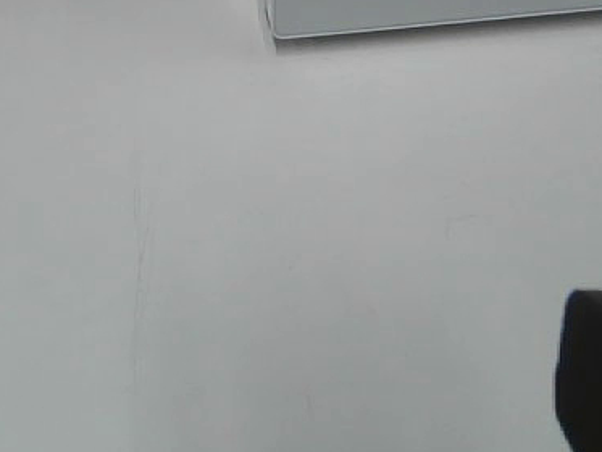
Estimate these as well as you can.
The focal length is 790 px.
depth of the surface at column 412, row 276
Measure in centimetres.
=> 43 centimetres
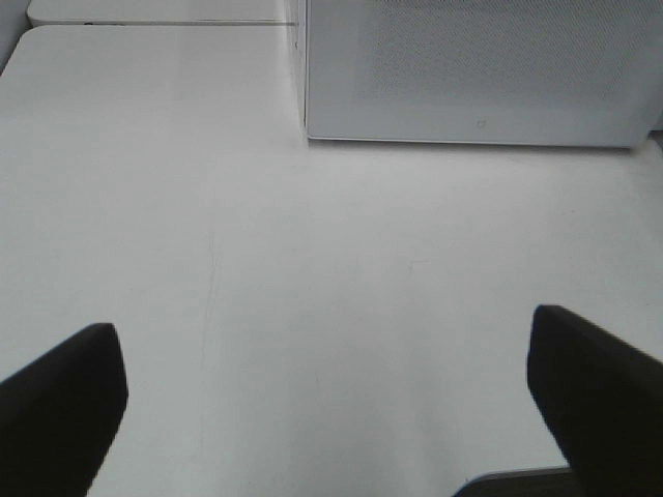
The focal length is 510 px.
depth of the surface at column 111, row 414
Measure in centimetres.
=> 11 centimetres
